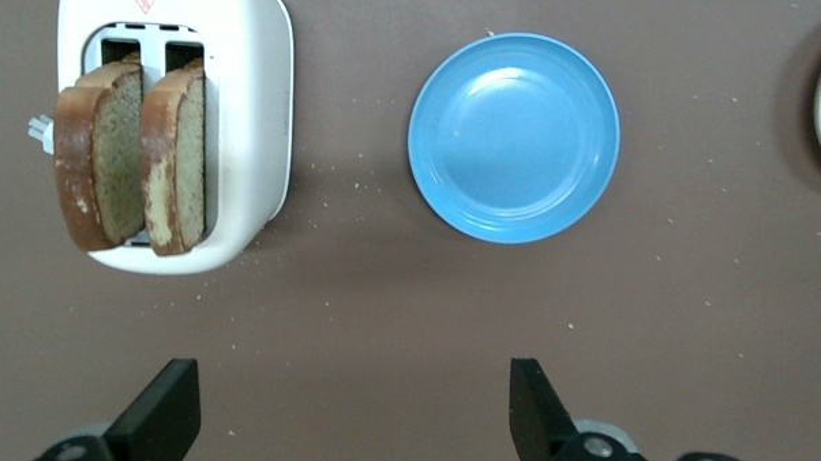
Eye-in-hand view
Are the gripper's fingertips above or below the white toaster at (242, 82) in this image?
The gripper's fingertips appear below the white toaster at (242, 82) in the image.

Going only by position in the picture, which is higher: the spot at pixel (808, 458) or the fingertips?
The fingertips are higher in the picture.

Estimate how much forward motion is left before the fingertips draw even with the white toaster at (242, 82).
19.6 cm or so.

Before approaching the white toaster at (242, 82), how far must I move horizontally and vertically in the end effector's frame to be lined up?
You'd move 8.8 cm left and 10.3 cm up.

